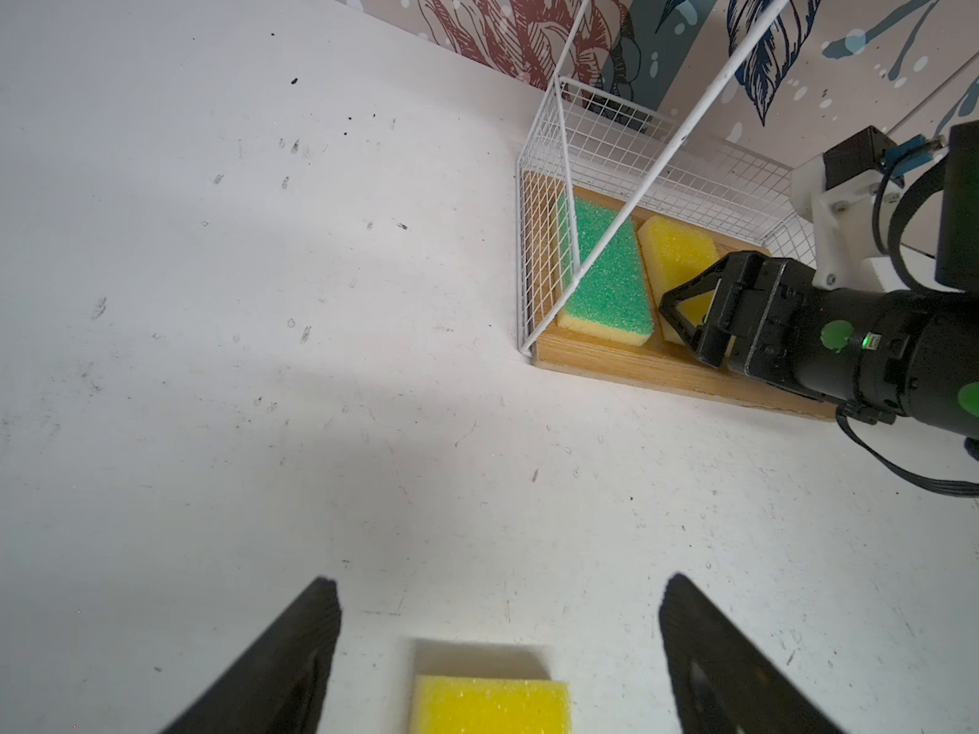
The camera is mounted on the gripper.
Query: Suppose someone mistakenly exchanged the positions of the yellow sponge at pixel (457, 704) and the green sponge at pixel (607, 309). Would the yellow sponge at pixel (457, 704) end up on the right or left of the green sponge at pixel (607, 309) from this camera's view?
A) left
B) right
Result: B)
Query: If a second camera were placed far out along the first camera's view direction, facing back at it, which object would it see as more distant, the yellow sponge at pixel (457, 704) or the green sponge at pixel (607, 309)?
A) the yellow sponge
B) the green sponge
Result: A)
Query: In 'from the camera, the green sponge at pixel (607, 309) is on the ___ of the yellow sponge at pixel (457, 704)', which option is incorrect, left or right?
A) right
B) left
Result: B)
